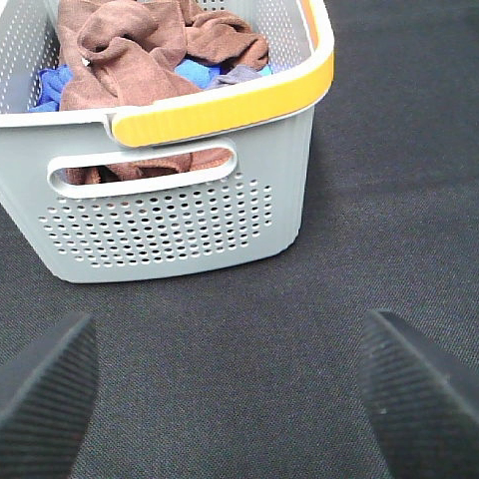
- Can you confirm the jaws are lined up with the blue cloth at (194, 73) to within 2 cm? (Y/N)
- N
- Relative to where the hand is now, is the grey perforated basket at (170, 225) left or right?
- left
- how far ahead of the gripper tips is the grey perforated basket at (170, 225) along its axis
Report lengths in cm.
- 23.6 cm
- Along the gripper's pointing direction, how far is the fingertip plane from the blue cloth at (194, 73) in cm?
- 42.0 cm
